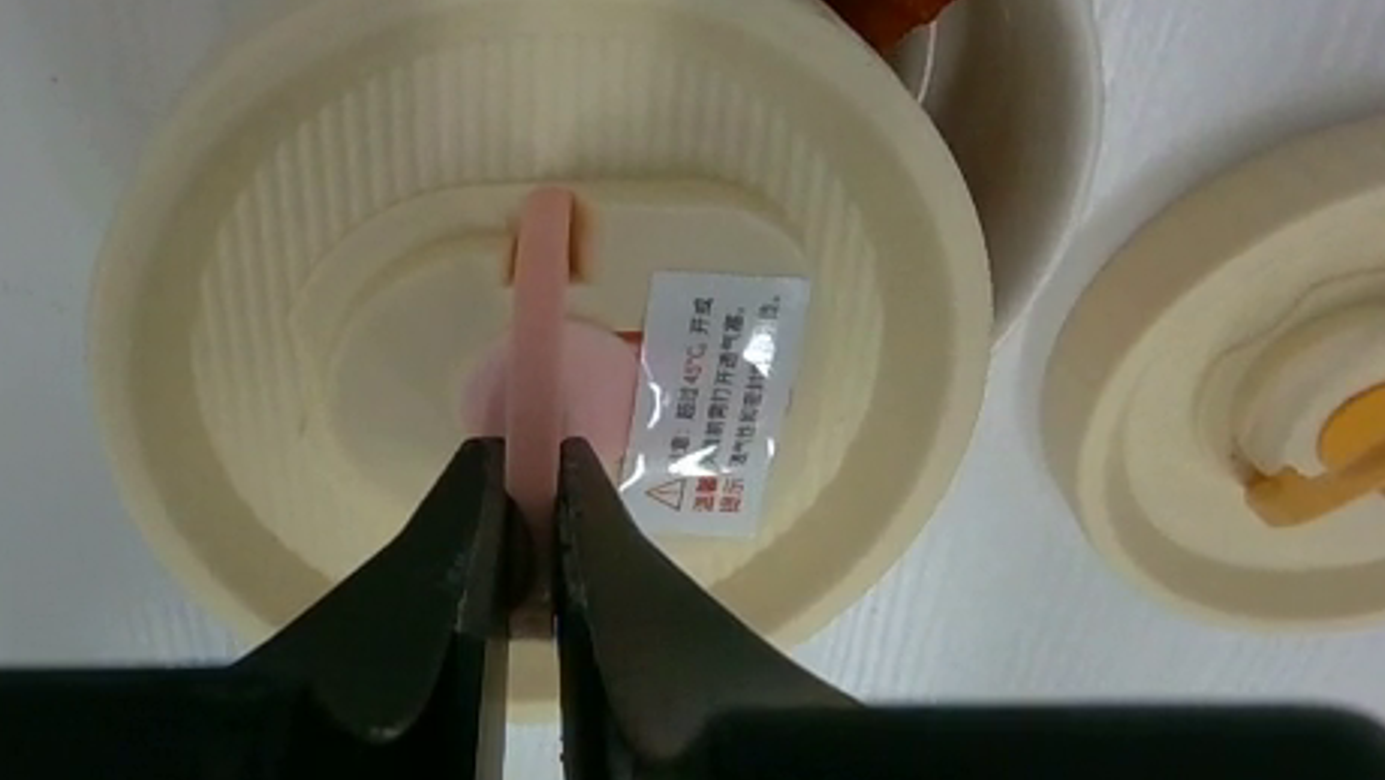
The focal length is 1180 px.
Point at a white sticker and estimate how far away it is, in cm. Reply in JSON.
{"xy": [721, 335], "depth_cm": 15.0}
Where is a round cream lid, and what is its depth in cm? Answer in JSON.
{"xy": [1257, 383], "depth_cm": 22.3}
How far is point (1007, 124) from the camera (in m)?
0.18
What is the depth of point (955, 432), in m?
0.16
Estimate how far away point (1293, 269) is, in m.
0.21
